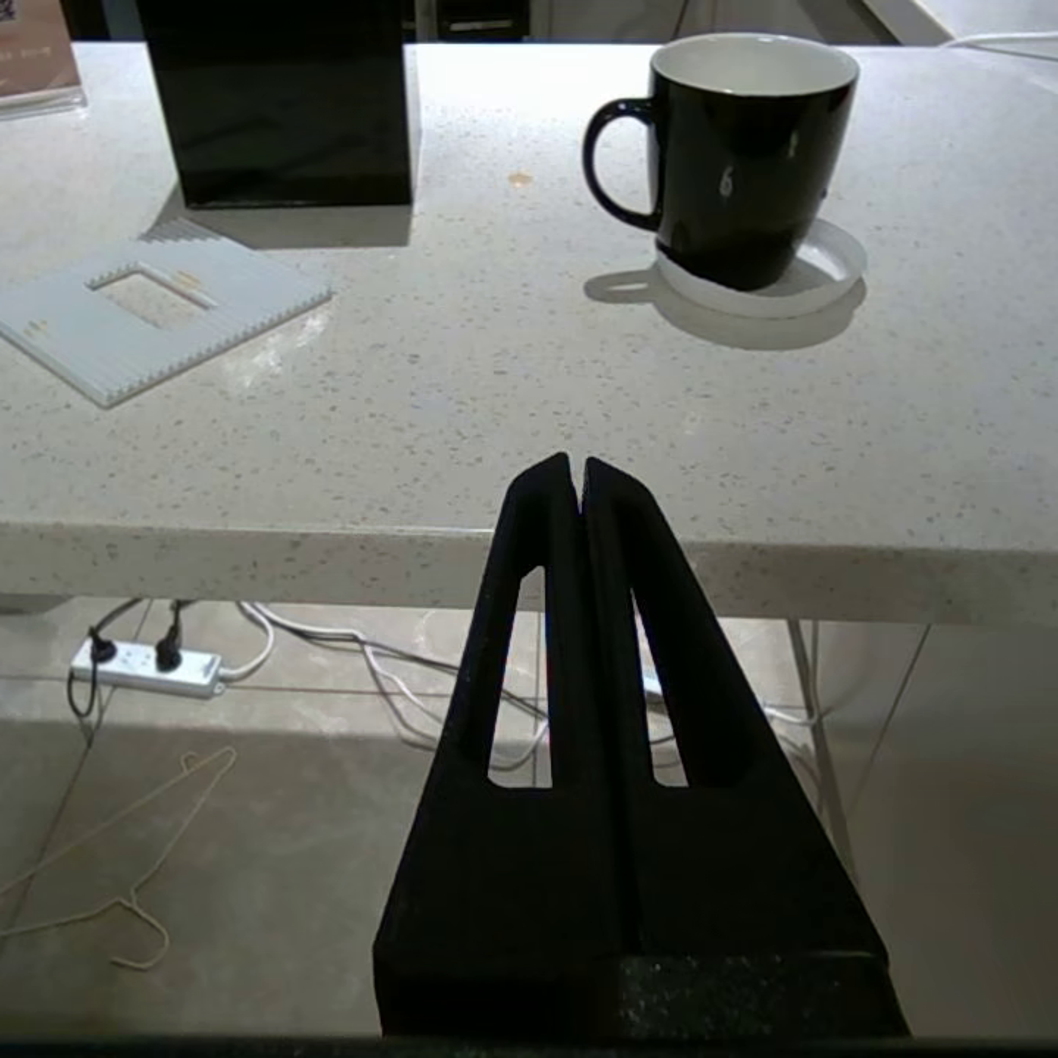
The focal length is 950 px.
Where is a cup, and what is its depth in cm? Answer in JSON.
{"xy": [745, 108], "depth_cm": 40.5}
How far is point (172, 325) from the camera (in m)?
0.451
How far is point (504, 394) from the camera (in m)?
0.412
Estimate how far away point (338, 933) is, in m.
1.147
